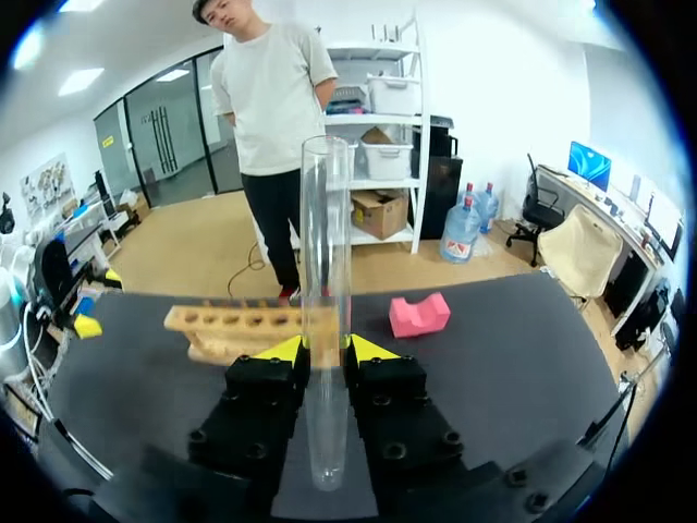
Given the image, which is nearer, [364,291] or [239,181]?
[364,291]

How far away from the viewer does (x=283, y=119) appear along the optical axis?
0.710 meters

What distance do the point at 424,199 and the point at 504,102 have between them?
136.0cm

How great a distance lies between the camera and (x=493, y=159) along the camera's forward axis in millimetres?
1651

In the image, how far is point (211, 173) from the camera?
2.973 m

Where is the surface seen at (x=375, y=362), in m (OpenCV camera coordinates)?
(0.016, 0.041, 0.080)

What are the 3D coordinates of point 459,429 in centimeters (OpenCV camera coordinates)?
(14.8, 20.8, 18.1)

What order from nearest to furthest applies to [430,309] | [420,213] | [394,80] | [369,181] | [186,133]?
[430,309]
[394,80]
[369,181]
[420,213]
[186,133]

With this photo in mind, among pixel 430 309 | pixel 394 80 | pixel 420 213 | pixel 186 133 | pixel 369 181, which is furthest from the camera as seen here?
pixel 186 133

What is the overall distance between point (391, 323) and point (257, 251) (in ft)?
5.640

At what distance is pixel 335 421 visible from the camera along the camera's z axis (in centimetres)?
8.1

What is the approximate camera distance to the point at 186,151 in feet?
9.045

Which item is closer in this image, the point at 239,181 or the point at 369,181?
the point at 369,181

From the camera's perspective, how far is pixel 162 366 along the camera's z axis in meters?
0.259

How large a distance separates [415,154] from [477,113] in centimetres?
81.6

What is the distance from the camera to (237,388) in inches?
2.56

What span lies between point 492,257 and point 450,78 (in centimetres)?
151.6

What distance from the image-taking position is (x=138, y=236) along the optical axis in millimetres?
2295

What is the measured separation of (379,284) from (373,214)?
1.541 feet

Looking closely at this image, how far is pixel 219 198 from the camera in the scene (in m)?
3.007

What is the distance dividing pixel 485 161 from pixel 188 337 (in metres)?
2.355

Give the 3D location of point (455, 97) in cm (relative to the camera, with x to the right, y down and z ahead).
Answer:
(100.1, -128.9, 137.0)

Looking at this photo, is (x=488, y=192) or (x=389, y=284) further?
(x=488, y=192)
